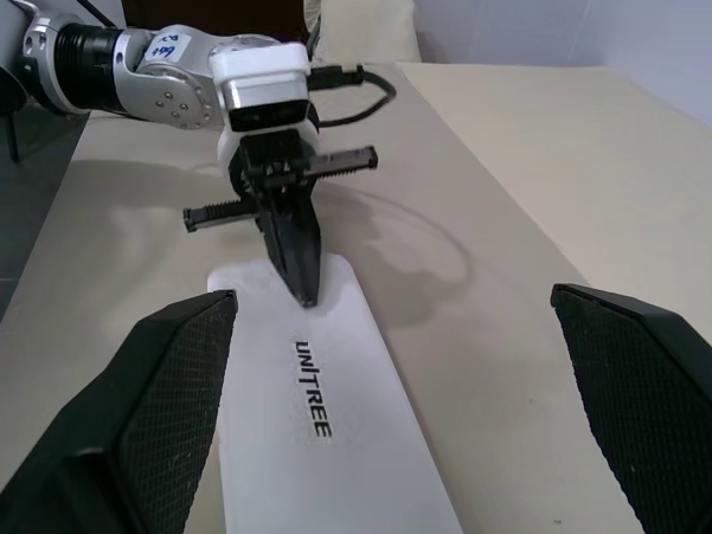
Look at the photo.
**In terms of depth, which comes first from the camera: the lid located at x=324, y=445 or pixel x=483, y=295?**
lid located at x=324, y=445

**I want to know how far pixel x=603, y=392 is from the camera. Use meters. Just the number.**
0.082

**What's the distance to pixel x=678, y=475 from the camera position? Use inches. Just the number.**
2.5

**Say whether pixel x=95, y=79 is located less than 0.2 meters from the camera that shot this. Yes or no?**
No.

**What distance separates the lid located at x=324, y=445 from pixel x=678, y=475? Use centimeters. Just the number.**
17.7

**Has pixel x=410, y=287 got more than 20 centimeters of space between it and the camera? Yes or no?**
Yes.

